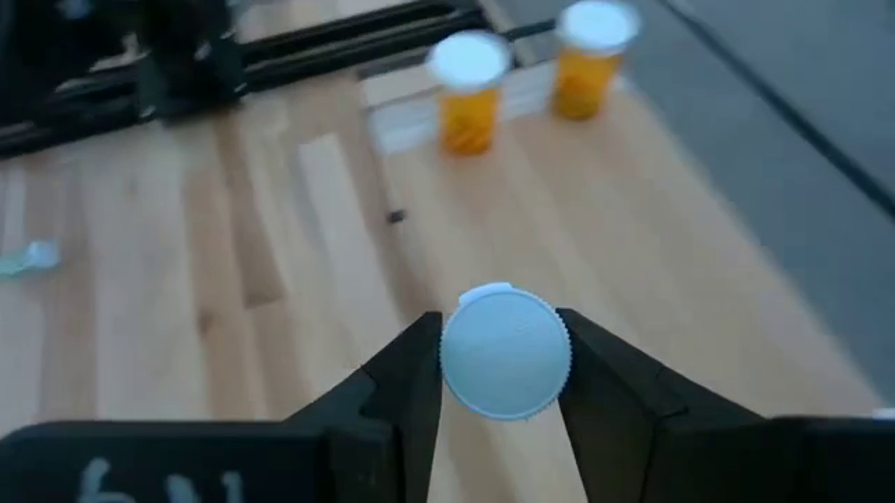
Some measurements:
> Is the breadth of the white cap located at (x=505, y=337) smaller than 6 centimeters?
Yes.
